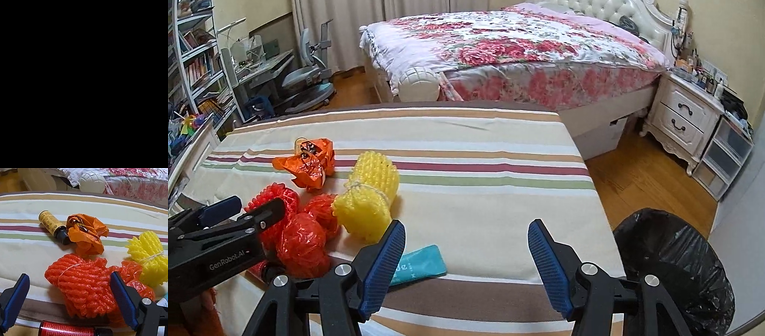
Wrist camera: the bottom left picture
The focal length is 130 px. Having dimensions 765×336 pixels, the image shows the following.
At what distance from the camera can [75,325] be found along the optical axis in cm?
12.7

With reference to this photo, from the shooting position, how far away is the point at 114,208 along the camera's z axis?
273mm

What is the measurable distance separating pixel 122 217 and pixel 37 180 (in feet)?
3.294

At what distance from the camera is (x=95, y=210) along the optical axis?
0.850 ft

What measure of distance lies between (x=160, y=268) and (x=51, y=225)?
0.163 meters

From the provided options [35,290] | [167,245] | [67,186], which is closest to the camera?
[35,290]

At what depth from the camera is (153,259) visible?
0.143 metres

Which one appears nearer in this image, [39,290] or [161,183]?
[39,290]

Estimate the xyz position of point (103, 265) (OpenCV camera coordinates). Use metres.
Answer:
(0.020, 0.014, 0.134)

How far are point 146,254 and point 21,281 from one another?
0.141 metres

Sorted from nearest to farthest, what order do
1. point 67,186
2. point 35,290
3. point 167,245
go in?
point 35,290 → point 167,245 → point 67,186

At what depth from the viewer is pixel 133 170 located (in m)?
0.555

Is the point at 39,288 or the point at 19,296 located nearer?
the point at 19,296

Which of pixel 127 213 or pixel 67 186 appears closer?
pixel 127 213

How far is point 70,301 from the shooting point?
115mm

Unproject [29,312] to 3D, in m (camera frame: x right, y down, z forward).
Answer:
(-0.059, 0.070, 0.127)

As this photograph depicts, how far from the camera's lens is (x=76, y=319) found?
13.1cm

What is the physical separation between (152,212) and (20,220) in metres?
0.305

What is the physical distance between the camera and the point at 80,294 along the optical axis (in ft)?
0.361

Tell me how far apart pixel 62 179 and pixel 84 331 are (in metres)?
0.554

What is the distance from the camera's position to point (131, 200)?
1.024 ft

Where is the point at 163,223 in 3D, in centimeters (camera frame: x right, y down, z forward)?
(19.1, -6.2, 26.5)

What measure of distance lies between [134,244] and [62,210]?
0.506 ft
